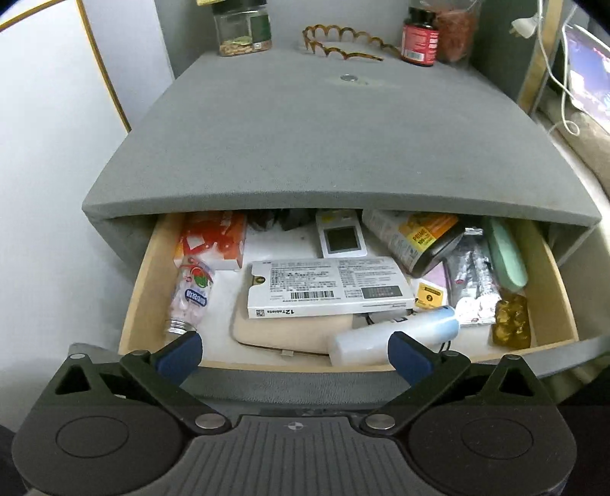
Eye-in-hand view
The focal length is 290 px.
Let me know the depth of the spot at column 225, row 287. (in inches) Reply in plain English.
Looks like 12.0 inches.
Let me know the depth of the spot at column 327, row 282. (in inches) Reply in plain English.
Looks like 11.6 inches.
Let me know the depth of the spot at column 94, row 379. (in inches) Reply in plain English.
Looks like 2.8 inches.
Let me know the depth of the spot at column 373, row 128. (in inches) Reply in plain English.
Looks like 10.2 inches.
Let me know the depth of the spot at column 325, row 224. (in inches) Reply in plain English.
Looks like 12.9 inches.
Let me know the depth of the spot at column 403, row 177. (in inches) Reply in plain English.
Looks like 8.8 inches.
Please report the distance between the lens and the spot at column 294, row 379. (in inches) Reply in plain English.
About 6.2 inches.
